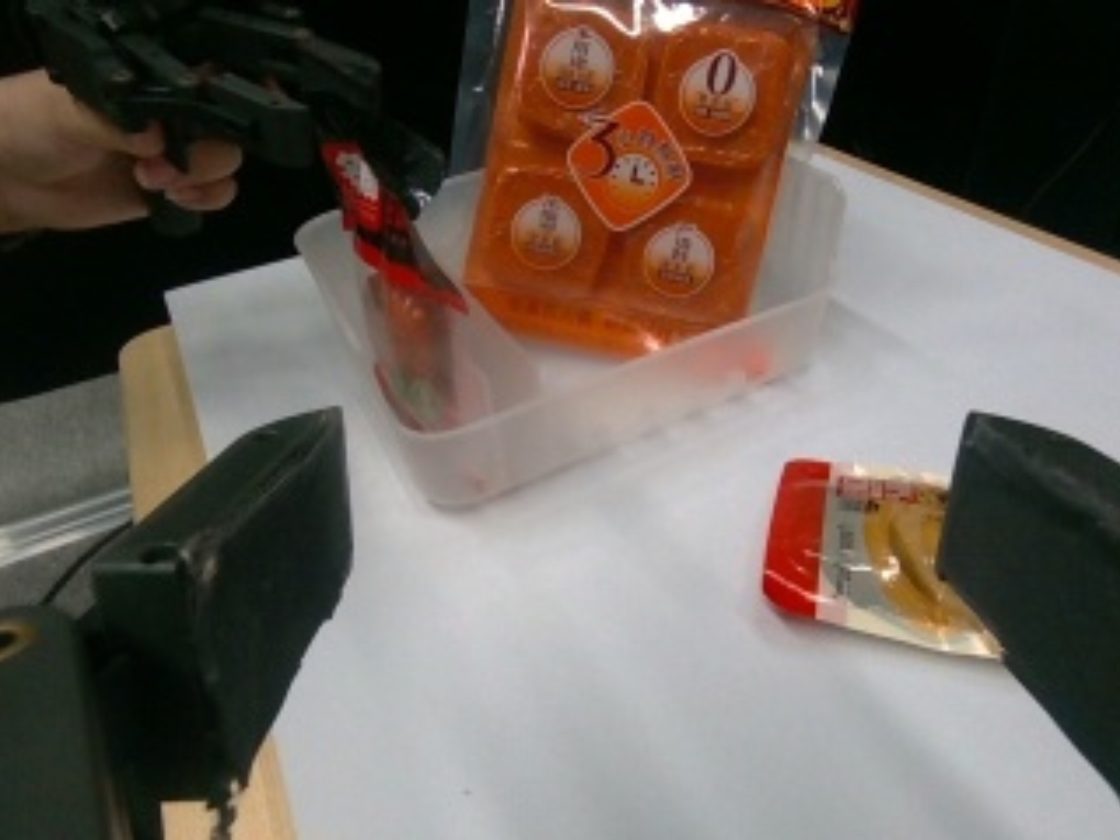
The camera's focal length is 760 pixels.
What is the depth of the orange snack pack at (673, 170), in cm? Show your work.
Actual size ≈ 14.5 cm
Opposite edges: (488, 138), (774, 188)
Size in the image = √((774 - 488)² + (188 - 138)²) = 290 px
Depth = focal length × actual size / size in the image = 760 × 14.5 / 290 = 38.0 cm
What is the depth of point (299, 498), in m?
0.077
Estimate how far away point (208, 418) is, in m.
0.402
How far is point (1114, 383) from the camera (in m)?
0.366
